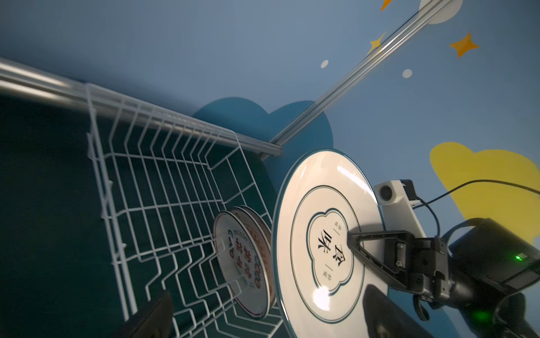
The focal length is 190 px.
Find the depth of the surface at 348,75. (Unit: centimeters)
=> 66.9
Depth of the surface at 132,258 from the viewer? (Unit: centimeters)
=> 31.4
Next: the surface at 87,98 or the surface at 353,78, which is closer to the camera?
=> surface at 87,98
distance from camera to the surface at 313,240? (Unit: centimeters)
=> 18.8
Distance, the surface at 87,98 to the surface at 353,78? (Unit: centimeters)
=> 73.7
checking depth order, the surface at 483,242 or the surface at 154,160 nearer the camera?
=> surface at 483,242
